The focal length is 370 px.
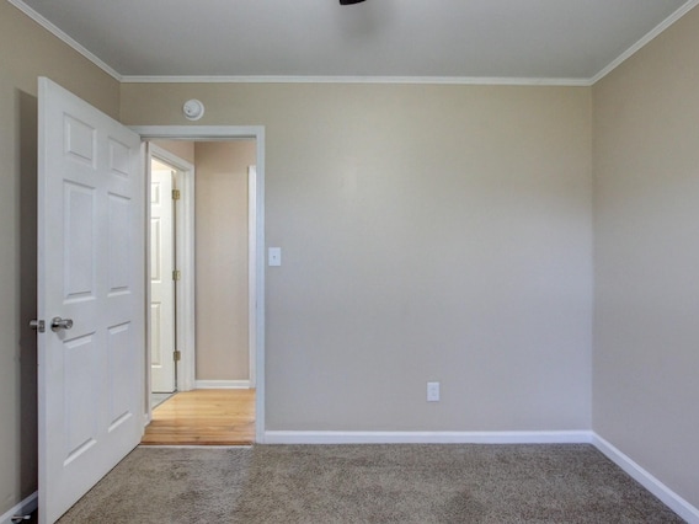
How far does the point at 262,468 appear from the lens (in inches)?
85.5

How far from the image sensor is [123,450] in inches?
90.2

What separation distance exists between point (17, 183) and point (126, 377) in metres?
1.18

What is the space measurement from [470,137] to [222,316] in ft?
8.76

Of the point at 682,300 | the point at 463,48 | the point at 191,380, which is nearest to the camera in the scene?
the point at 682,300

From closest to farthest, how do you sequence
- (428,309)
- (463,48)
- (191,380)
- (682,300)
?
(682,300)
(463,48)
(428,309)
(191,380)

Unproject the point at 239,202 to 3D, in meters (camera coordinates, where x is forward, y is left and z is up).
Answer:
(3.51, 1.03, 0.56)

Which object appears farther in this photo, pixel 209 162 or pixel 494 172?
pixel 209 162

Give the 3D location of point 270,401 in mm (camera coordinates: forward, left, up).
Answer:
(2427, 515, -913)

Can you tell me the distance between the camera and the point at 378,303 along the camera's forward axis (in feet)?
7.89

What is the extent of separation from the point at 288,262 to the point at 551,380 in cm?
190

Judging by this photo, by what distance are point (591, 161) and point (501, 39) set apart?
103 centimetres

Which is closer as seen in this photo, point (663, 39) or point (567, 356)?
point (663, 39)

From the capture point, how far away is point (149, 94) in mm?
2472

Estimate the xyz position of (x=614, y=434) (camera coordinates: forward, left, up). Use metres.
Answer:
(2.14, -1.60, -1.04)

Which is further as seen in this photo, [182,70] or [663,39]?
[182,70]

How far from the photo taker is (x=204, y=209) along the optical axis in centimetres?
352

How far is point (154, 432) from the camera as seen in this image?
8.64ft

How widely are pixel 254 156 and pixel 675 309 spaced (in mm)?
3303

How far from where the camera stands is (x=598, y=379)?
7.49ft

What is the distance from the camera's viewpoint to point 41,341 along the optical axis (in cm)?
168

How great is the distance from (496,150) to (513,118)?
24 centimetres

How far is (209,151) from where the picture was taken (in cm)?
351
